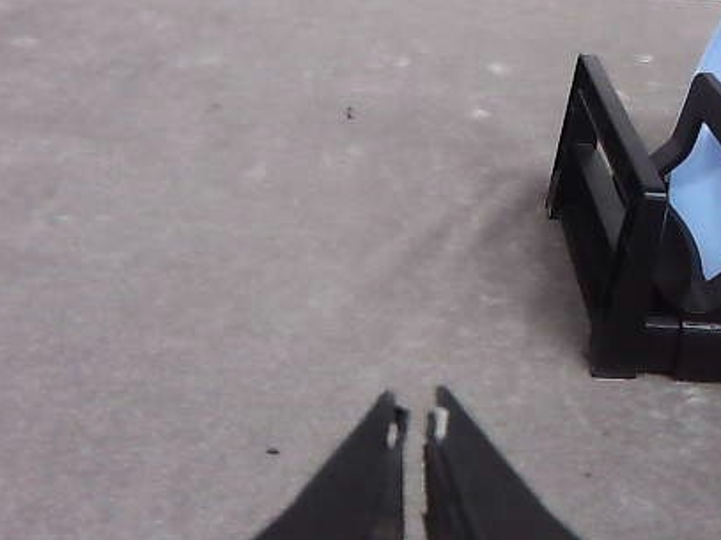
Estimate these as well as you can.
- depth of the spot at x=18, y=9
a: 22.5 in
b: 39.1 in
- a: 22.5 in
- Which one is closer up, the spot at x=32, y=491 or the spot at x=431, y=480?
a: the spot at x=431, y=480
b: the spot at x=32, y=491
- a: the spot at x=431, y=480
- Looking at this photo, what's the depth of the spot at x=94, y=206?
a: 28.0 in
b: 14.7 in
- b: 14.7 in
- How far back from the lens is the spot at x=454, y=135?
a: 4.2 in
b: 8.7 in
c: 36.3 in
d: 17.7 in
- d: 17.7 in
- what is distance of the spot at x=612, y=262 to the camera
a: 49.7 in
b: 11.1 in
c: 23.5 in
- b: 11.1 in
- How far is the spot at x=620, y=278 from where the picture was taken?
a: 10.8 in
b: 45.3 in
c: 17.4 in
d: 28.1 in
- a: 10.8 in
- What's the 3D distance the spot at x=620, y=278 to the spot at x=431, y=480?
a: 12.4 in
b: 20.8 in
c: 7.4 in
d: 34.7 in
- c: 7.4 in
